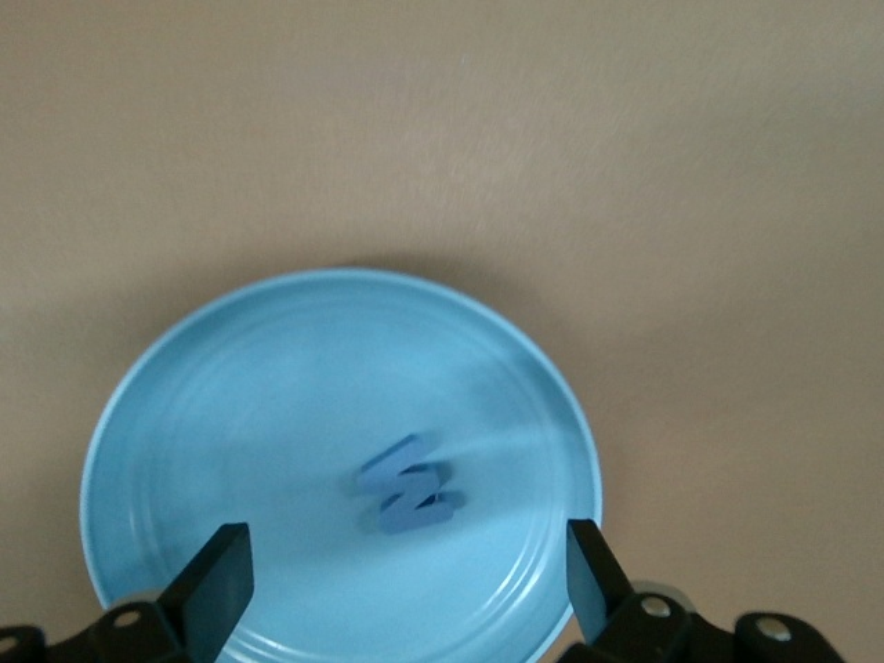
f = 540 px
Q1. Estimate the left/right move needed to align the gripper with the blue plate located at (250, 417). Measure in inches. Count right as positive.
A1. -2.6

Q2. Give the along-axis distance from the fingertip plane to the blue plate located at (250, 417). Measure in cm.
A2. 5.0

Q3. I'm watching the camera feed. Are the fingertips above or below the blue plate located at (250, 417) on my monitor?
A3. below

